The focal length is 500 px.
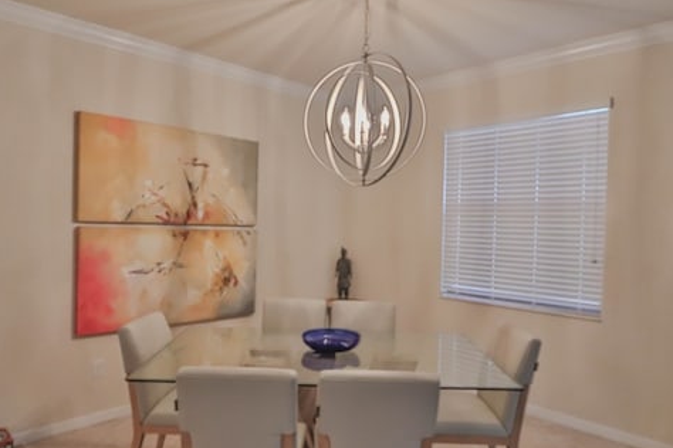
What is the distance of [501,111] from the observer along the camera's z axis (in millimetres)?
3922

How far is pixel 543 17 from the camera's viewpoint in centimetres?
305

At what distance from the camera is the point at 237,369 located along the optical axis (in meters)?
1.77

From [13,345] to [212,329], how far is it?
1.17 meters

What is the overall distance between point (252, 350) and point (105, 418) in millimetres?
1459

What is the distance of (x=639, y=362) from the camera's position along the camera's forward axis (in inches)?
127

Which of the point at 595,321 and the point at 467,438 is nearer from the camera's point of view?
the point at 467,438

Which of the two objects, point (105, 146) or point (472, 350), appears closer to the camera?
point (472, 350)

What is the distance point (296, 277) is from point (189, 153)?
1496 millimetres

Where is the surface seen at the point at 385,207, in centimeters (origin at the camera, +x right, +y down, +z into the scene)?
(45, -15, 465)

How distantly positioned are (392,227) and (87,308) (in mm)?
2632

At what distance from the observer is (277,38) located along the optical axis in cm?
337

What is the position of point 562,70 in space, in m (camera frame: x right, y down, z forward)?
(1.58, -1.07, 3.60)

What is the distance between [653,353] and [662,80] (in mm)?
1691

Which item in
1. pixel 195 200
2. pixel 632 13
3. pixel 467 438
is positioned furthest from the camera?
pixel 195 200

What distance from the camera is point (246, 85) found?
411 cm

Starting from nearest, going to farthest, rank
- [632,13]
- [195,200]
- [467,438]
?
1. [467,438]
2. [632,13]
3. [195,200]

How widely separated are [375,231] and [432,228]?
1.99 feet

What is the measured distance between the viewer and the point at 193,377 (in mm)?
1753

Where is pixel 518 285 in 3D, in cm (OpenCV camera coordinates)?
(138, 47, 382)

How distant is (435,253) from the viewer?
4.27m

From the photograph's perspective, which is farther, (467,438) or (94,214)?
(94,214)

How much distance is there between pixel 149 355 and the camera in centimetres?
252
